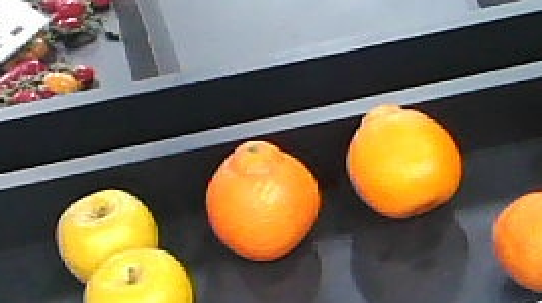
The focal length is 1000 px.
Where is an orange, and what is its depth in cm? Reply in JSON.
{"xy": [259, 196], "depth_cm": 78.2}
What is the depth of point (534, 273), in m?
0.729
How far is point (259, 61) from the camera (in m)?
0.937
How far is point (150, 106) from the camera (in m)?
0.932
